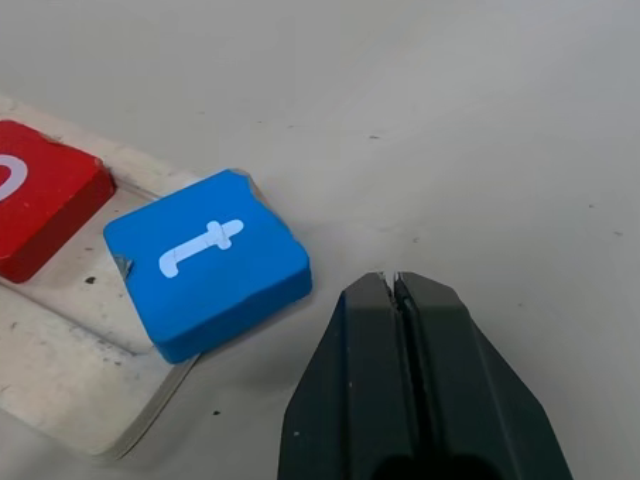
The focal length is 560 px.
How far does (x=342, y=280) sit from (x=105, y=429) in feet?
0.17

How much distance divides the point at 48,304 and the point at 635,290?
122 mm

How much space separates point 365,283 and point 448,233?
3.4 centimetres

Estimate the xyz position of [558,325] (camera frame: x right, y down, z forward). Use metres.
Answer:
(0.048, 0.017, 0.111)

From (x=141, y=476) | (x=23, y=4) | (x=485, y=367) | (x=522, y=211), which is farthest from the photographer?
(x=23, y=4)

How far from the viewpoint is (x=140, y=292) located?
99mm

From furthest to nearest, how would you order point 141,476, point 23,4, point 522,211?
point 23,4
point 522,211
point 141,476

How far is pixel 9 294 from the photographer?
0.381 feet

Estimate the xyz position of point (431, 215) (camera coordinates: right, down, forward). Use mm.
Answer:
(25, -6, 127)

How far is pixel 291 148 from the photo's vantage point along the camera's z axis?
0.453 feet

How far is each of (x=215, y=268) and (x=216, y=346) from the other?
0.059 ft

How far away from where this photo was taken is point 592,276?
0.385ft

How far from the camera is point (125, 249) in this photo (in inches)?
4.09

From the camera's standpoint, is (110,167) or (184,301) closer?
(184,301)

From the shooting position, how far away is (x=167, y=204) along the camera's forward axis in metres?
0.11

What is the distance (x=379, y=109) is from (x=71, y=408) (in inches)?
3.95

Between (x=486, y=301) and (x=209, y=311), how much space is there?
0.06 metres

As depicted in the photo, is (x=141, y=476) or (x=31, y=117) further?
(x=31, y=117)

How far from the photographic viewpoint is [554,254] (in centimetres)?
12.1

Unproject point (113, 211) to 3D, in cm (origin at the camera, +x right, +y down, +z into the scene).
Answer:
(-4.5, -0.6, 12.4)

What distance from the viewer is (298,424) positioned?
2.64 inches

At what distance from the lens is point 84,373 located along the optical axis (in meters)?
0.11
